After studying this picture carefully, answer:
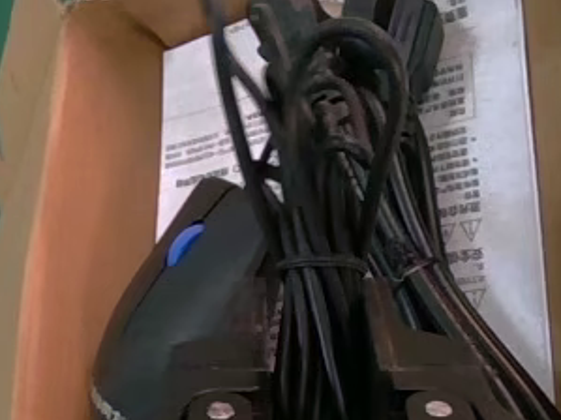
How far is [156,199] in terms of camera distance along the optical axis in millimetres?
317

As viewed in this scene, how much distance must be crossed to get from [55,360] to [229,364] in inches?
5.90

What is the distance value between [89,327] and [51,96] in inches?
3.40

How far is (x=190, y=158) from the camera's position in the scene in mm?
317

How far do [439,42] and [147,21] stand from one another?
11.9cm

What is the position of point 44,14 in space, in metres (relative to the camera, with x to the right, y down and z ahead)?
(-0.093, -0.077, 0.329)

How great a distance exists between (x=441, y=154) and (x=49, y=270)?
13.7cm

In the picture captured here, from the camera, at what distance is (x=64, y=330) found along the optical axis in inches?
10.73

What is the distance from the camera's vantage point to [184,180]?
315 mm

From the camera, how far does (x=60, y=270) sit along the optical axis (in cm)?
27.9

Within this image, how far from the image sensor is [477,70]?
277 mm

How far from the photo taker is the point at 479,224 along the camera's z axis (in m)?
0.258

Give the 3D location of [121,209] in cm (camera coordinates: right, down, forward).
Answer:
(-5.9, 0.0, 30.4)

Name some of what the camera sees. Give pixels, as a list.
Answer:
- mouse (171,323)
- bundled black cable (327,152)

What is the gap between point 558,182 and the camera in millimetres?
248
